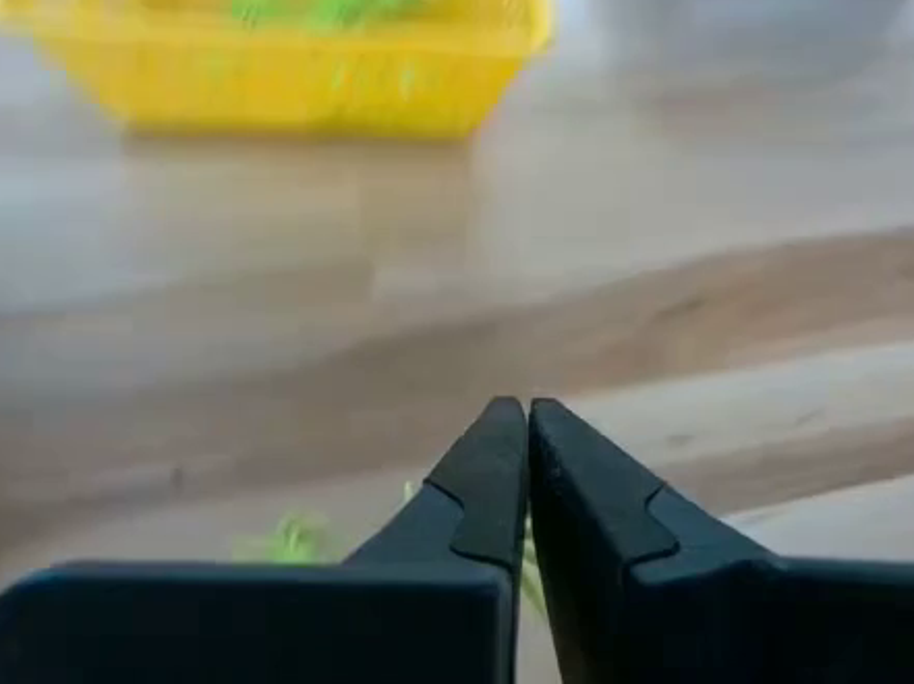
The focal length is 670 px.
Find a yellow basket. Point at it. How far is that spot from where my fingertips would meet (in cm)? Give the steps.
Where the fingertips would meet: at (530, 433), depth ~ 11.0 cm
Yellow basket: at (117, 1), depth ~ 23.3 cm
Forward = object depth - fingertip depth = 23.3 - 11.0 = 12.3 cm
Right of the fingertips ~ -13.3 cm
Down from the fingertips ~ -13.0 cm
Distance = sqrt(forward**2 + right**2 + down**2) = sqrt(12.3**2 + (-13.3)**2 + (-13.0)**2) = 22.3 cm
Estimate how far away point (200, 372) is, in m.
0.205
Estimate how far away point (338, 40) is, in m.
0.192
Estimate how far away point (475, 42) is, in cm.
19.7
